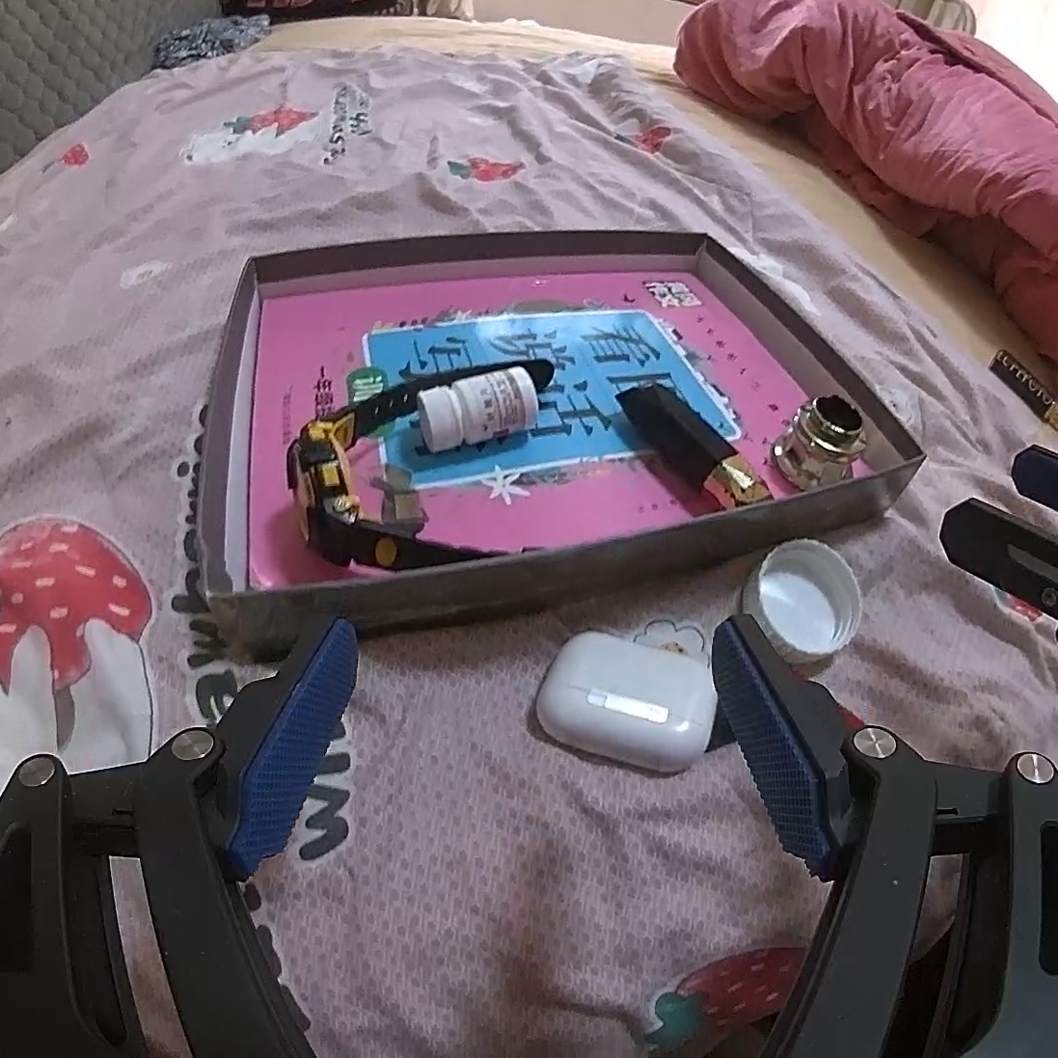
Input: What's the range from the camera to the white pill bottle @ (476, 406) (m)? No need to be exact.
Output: It's 0.24 m away.
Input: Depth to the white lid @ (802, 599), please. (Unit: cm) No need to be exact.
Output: I'd estimate 23 cm.
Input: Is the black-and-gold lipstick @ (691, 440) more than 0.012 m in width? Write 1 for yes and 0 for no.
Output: 1
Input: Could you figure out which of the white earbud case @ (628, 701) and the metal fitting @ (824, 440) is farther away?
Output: I think the metal fitting.
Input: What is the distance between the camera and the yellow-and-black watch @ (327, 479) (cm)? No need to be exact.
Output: It's roughly 18 cm from the lens.
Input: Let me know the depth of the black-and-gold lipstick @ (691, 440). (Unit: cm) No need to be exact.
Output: The camera is 24 cm from the black-and-gold lipstick @ (691, 440).
